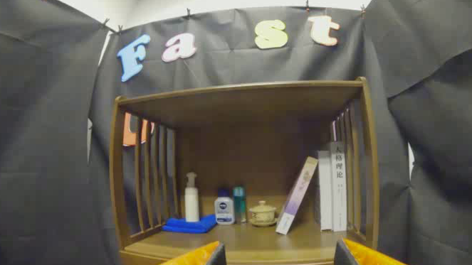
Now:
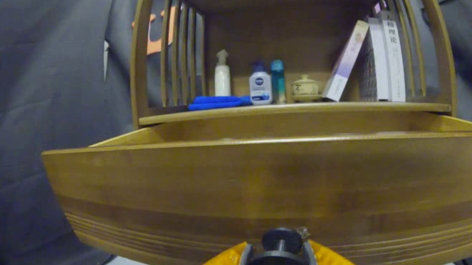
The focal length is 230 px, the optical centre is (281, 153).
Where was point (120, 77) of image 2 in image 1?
[101, 160]
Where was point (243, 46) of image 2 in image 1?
[211, 162]
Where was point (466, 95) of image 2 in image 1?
[425, 188]
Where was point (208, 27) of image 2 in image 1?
[179, 141]
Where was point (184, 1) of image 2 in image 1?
[154, 122]
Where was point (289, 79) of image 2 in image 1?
[250, 202]
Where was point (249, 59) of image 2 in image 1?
[215, 179]
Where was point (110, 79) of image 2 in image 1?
[93, 161]
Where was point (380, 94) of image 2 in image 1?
[324, 225]
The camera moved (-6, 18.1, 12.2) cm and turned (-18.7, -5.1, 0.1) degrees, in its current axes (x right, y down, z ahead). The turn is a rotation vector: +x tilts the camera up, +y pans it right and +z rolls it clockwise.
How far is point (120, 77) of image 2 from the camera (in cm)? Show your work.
In image 1: (101, 160)
Lens distortion: too large to triangulate
Depth by eye ≈ 93.4 cm
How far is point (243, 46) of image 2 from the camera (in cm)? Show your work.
In image 1: (211, 162)
Lens distortion: too large to triangulate
Depth by eye ≈ 62.0 cm
